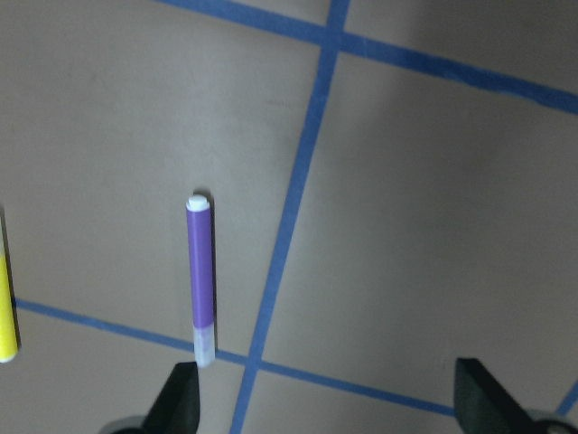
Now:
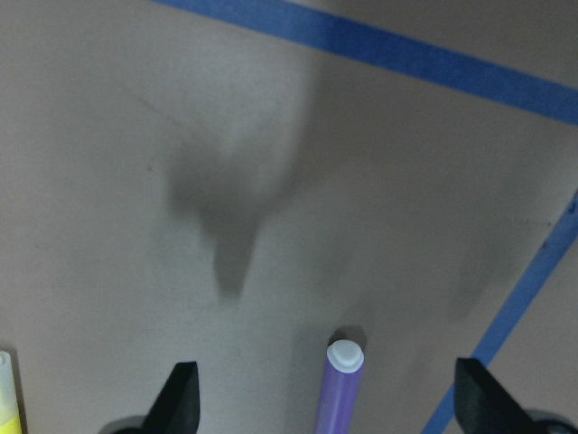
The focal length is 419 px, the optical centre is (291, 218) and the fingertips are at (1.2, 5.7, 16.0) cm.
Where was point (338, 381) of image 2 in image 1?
[192, 218]
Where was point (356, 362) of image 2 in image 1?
[202, 205]
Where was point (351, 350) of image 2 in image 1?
[199, 198]
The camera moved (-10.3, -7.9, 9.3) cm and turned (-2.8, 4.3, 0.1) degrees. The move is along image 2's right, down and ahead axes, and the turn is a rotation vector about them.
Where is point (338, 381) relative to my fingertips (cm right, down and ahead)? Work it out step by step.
Match in image 1: (192, 218)
Lens distortion: small
With the camera's turn undone = (192, 218) rotated by (2.8, -4.3, -0.1) degrees = (158, 197)
Parallax in y = 197 - 381 = -184 px
Pixels from centre = 197 - 218 = -21 px
Depth = (focal length * move down - pixels from centre * move ahead) / parallax = (419 * (-7.9) - (-21) * 9.3) / (-184) = (-3310.1 - (-195.3)) / (-184) = -3114.8 / (-184) = 16.9 cm
Right of the camera = (x - centre x) * depth / focal length = (338 - 291) * 16.9 / 419 = 1.9 cm
Down from the camera = (y - centre y) * depth / focal length = (381 - 218) * 16.9 / 419 = 6.6 cm
From the fingertips = (right, down, depth) - fingertips = (1.9, 6.6, 16.9) - (1.2, 5.7, 16.0) = (0.7, 0.9, 0.9) cm
If I closed now, would that point be between the fingertips? maybe
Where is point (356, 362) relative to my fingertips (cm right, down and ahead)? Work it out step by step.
Match in image 1: (202, 205)
Lens distortion: small
With the camera's turn undone = (202, 205) rotated by (2.8, -4.3, -0.1) degrees = (168, 184)
Parallax in x = 168 - 356 = -188 px
Pixels from centre = 168 - 291 = -123 px
Depth = (focal length * move right - pixels from centre * move ahead) / parallax = (419 * (-10.3) - (-123) * 9.3) / (-188) = (-4315.7 - (-1143.9)) / (-188) = -3171.8 / (-188) = 16.9 cm
Right of the camera = (x - centre x) * depth / focal length = (356 - 291) * 16.9 / 419 = 2.6 cm
Down from the camera = (y - centre y) * depth / focal length = (362 - 218) * 16.9 / 419 = 5.8 cm
From the fingertips = (right, down, depth) - fingertips = (2.6, 5.8, 16.9) - (1.2, 5.7, 16.0) = (1.4, 0.1, 0.9) cm
If I closed now, would that point be between the fingertips? maybe
